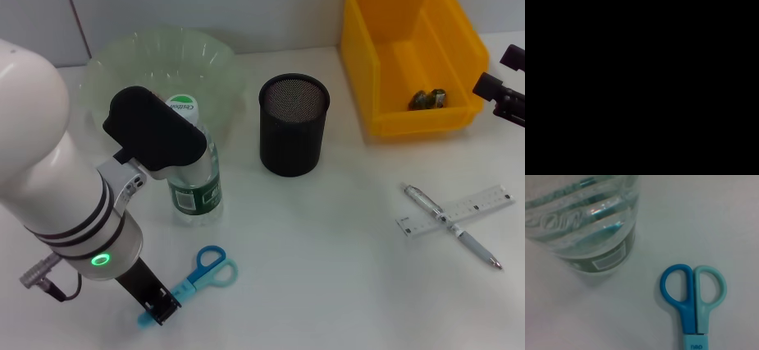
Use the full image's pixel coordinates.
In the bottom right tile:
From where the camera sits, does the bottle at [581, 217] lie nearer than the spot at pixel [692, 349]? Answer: yes
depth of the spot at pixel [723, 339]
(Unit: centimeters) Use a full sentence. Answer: The spot at pixel [723, 339] appears at a camera distance of 20.1cm.
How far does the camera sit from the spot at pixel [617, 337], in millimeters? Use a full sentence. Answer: The distance between the lens and the spot at pixel [617, 337] is 198mm.
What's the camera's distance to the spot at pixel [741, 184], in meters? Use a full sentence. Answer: The distance from the camera to the spot at pixel [741, 184] is 0.225m.
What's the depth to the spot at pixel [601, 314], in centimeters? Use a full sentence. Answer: Relative to the camera, the spot at pixel [601, 314] sits at a depth of 20.0cm.
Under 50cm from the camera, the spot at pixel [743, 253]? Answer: yes
